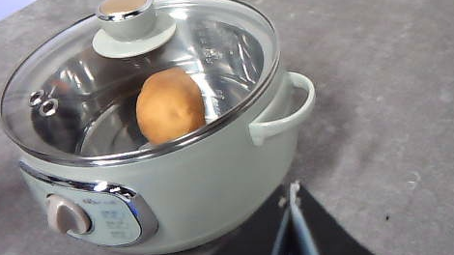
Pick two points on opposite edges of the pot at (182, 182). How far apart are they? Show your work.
Actual span: about 23.3 cm
Edges: (39, 202), (278, 41)
Apparent span = sqrt((278 - 39)^2 + (202 - 41)^2) = 288 px
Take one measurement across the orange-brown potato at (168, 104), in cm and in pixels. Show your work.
Actual span: about 6.1 cm
Edges: (136, 115), (201, 94)
Apparent span = sqrt((201 - 136)^2 + (115 - 94)^2) = 68 px
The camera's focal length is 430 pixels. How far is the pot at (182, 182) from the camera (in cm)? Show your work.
Depth = focal length * actual span / apparent span = 430 * 23.3 / 288 = 34.8 cm
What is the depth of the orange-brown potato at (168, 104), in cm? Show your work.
Depth = focal length * actual span / apparent span = 430 * 6.1 / 68 = 38.6 cm
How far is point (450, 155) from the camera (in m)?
0.442
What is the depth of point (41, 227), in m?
0.436
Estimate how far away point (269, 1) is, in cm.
73.6
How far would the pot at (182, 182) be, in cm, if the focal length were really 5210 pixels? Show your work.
Depth = focal length * actual span / apparent span = 5210 * 23.3 / 288 = 421.5 cm
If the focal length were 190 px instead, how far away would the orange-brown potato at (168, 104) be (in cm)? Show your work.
Depth = focal length * actual span / apparent span = 190 * 6.1 / 68 = 17.0 cm
